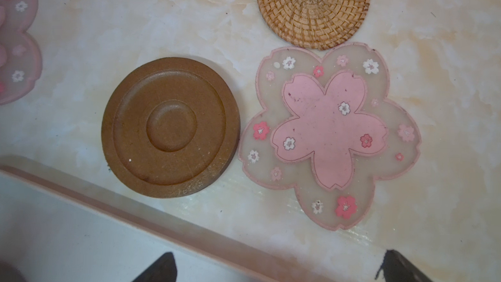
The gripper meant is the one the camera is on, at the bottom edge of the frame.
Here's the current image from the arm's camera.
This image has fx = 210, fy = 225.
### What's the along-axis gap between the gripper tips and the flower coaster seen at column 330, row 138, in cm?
10.6

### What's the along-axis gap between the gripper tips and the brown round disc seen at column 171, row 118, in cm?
10.7

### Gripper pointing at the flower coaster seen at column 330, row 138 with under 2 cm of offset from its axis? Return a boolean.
False

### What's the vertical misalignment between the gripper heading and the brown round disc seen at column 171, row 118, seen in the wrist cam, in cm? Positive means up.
2.5

